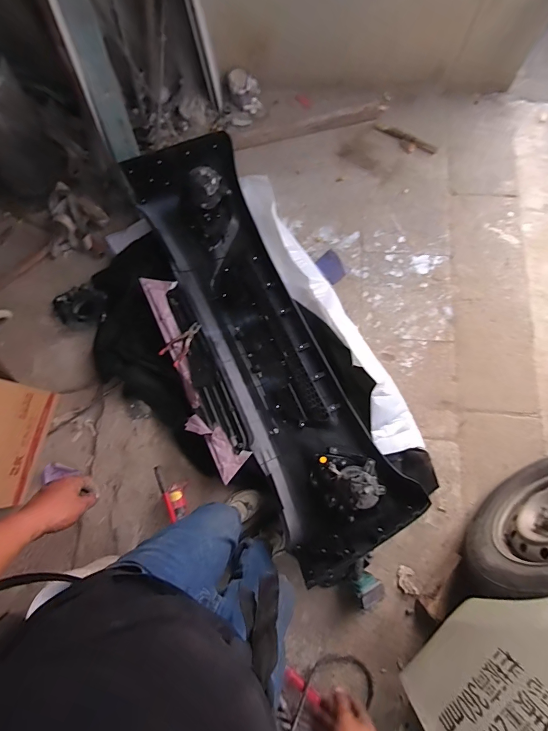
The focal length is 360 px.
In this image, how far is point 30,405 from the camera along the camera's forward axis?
4.592ft

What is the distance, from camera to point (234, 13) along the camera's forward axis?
1519 millimetres

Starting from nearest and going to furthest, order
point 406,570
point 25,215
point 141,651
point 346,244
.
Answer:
point 141,651 < point 406,570 < point 346,244 < point 25,215

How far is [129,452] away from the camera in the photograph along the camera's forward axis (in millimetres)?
1451

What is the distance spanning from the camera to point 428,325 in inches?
59.53

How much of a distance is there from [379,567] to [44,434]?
141.7cm

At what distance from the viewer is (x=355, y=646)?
1249 millimetres

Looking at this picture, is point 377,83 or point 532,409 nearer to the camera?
point 532,409

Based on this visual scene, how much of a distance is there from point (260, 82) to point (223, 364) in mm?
1455

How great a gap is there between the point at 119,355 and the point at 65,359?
1.034ft

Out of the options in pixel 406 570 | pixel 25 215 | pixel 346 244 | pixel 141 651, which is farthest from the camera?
pixel 25 215

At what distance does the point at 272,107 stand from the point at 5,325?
5.494 feet

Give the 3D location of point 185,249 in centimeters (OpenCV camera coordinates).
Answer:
(-38.8, -50.8, 156.8)

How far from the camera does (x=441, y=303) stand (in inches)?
60.67

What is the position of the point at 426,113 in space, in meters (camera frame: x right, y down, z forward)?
(0.774, -1.283, 1.817)

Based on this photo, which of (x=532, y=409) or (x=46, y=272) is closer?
(x=532, y=409)

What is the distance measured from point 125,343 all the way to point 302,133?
53.21 inches

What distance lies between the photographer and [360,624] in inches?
49.59

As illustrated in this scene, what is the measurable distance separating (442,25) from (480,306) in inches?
50.20

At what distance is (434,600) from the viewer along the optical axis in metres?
1.21

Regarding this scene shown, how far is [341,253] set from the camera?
1.60m

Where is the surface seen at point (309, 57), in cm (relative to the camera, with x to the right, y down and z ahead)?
(17.2, -148.3, 172.2)

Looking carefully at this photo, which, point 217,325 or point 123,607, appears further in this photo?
point 217,325
